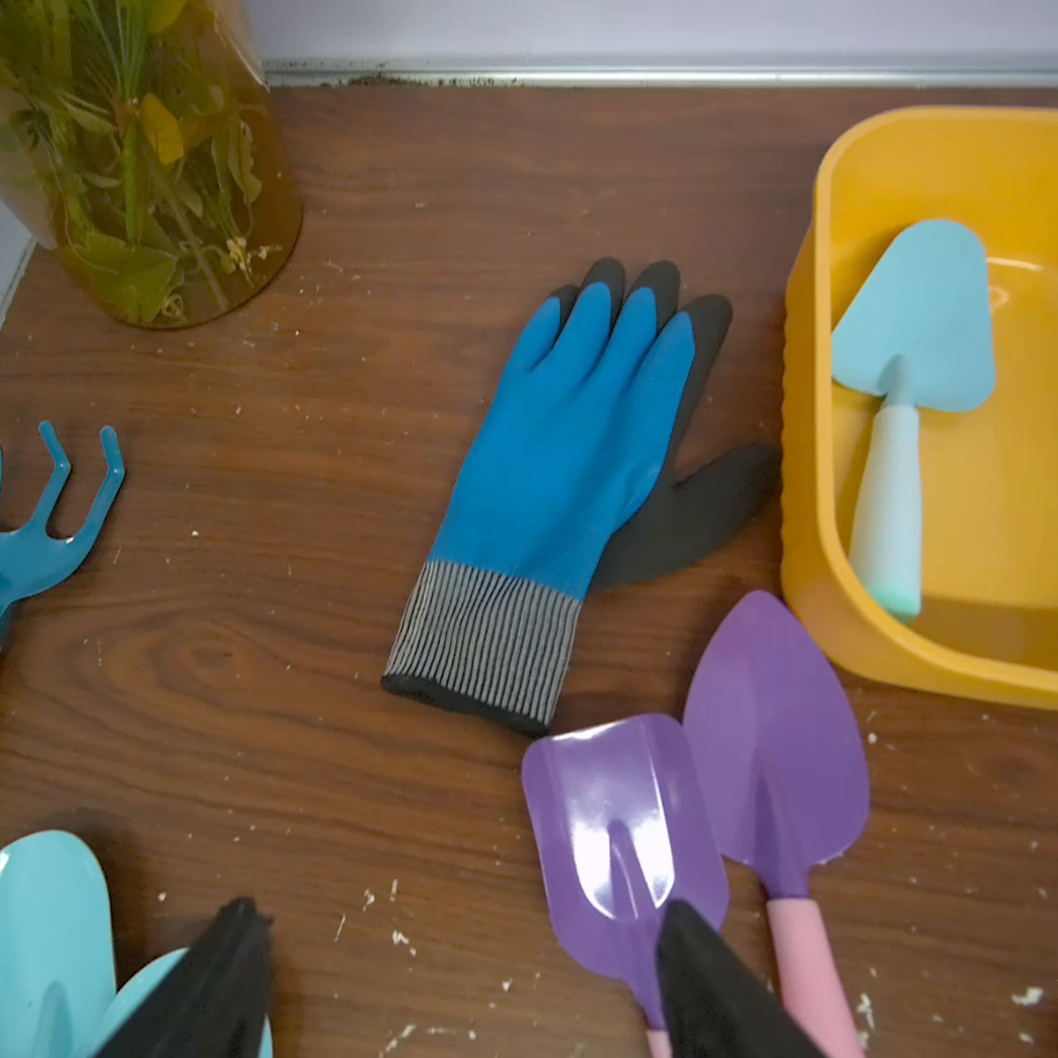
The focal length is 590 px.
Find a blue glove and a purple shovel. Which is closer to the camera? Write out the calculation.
Blue glove: at (570, 446), depth ≈ 28.5 cm
Purple shovel: at (771, 721), depth ≈ 24.6 cm
Depths: 24.6 < 28.5
Answer: purple shovel
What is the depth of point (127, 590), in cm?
30.3
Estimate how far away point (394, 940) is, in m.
0.241
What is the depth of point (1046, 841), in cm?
23.2
